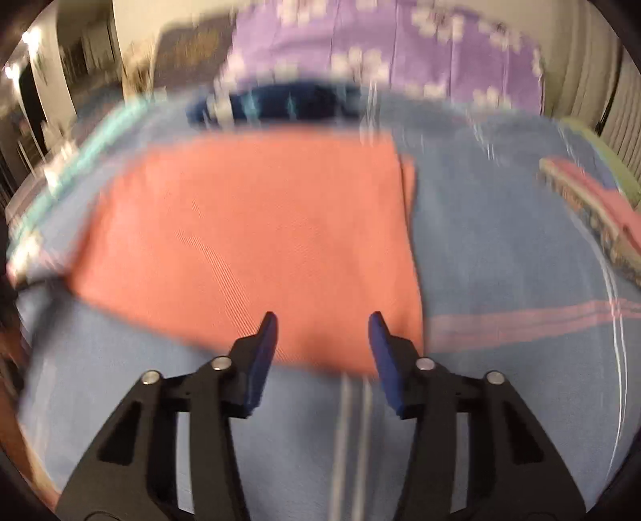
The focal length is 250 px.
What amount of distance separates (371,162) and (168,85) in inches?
49.40

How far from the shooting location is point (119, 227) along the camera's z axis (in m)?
0.217

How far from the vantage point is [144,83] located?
0.823 metres

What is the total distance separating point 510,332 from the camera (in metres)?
0.137

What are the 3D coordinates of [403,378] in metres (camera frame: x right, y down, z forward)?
(0.027, 0.041, 0.071)

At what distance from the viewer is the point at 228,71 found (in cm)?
79.0

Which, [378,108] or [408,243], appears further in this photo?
[378,108]

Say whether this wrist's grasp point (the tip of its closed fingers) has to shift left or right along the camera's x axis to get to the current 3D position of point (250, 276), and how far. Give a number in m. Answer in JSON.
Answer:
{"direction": "left", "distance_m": 0.053}

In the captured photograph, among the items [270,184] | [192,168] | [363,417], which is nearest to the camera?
[363,417]

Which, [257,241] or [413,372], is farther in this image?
[257,241]

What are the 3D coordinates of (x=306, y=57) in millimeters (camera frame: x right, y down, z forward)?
(-60, -783, 748)

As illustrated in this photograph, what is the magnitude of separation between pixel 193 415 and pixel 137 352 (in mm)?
135

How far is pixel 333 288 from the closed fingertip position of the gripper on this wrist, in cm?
3.9

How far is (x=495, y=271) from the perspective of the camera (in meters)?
0.168

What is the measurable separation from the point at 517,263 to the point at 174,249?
1.011 feet

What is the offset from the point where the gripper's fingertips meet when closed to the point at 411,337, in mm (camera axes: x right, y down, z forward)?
(55, 16, 11)

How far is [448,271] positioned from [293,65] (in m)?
0.988

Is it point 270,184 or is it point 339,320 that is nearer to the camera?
point 339,320

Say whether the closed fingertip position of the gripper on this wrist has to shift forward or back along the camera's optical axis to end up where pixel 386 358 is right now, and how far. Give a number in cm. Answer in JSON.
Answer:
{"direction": "back", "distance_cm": 4.2}

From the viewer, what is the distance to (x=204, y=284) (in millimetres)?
168

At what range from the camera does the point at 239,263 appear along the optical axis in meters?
0.180

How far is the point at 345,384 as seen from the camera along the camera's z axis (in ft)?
0.421

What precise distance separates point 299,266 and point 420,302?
0.089m

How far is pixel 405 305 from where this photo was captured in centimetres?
15.2

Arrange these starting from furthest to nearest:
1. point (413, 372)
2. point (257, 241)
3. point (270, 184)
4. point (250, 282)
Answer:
point (270, 184), point (257, 241), point (250, 282), point (413, 372)

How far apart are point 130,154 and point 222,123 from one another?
277 mm

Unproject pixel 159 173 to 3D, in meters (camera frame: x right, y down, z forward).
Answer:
(-0.232, -0.114, 0.281)
